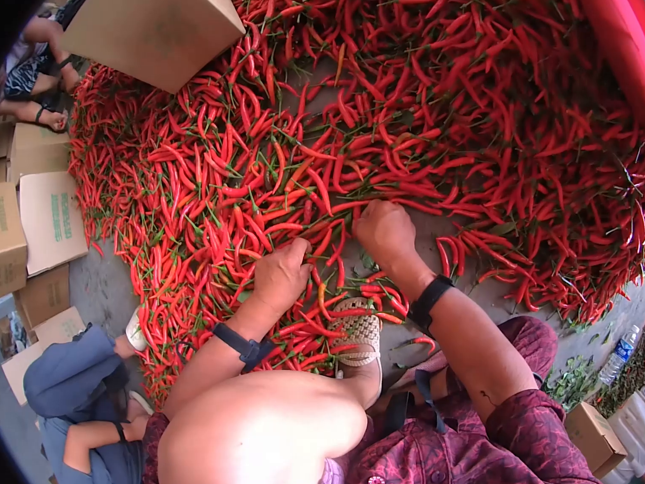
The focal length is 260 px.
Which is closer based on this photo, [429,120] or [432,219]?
[429,120]

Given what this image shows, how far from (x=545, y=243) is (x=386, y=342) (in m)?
0.358

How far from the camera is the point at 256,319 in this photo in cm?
34.6

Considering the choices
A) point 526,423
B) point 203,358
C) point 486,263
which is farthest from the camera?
point 486,263

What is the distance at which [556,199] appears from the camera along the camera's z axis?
28.8 centimetres

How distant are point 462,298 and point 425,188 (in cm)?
18.5

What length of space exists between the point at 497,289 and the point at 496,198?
18.4 centimetres

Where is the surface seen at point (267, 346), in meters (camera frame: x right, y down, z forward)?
(-0.093, 0.168, 0.395)

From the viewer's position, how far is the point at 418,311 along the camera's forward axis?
302 mm

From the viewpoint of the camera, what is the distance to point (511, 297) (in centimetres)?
40.0

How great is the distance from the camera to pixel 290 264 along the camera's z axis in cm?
37.7

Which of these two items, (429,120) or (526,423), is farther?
(429,120)

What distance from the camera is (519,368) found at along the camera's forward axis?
19.2cm

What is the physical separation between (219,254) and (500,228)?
472 millimetres

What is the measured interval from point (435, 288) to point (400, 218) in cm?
11.5

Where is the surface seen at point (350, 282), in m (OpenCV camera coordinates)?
(0.049, 0.072, 0.453)

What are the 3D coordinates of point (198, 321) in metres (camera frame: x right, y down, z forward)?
(-0.237, 0.145, 0.438)

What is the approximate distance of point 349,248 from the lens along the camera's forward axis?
44.4 cm

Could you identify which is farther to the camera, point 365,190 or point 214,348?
point 365,190

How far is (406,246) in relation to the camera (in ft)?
1.077

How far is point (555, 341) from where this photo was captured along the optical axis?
11.36 inches

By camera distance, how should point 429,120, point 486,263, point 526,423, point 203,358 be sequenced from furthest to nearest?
point 486,263
point 429,120
point 203,358
point 526,423

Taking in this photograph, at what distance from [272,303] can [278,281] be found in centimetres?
3.4
